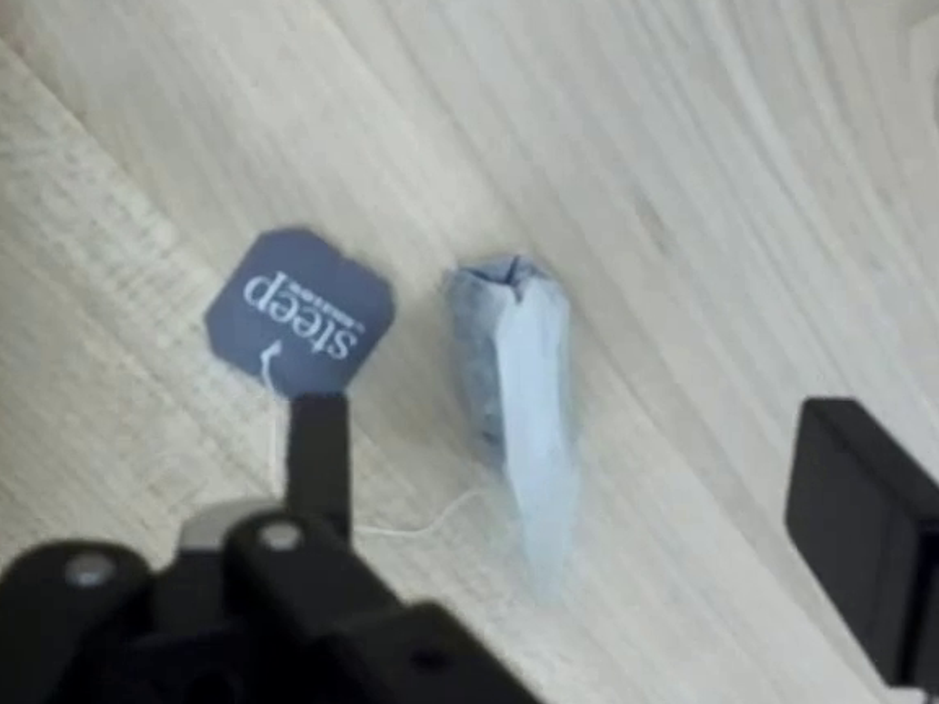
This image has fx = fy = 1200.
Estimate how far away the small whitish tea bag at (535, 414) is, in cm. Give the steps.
Physical size ≈ 1.8 cm
Edge pixels: (473, 423), (570, 410)
Size in the image = √((570 − 473)² + (423 − 410)²) = 98 px
Depth = focal length × physical size / size in the image = 1200 × 1.8 / 98 = 22.0 cm
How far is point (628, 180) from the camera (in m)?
0.206
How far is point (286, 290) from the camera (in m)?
0.207
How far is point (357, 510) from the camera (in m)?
0.224
